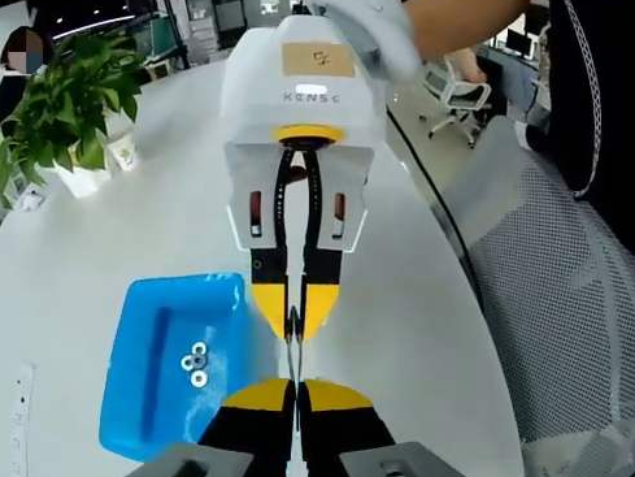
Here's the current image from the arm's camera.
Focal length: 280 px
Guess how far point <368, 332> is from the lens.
Approx. 9.5 inches
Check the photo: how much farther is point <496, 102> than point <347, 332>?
Approx. 54.6 inches
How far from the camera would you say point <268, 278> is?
Approx. 6.4 inches
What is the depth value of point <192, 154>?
Approx. 19.1 inches
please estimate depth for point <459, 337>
Approx. 9.1 inches
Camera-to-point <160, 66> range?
Approx. 81.6 inches
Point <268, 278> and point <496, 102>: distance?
Approx. 92.8 inches
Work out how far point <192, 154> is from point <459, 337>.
Approx. 20.9 inches
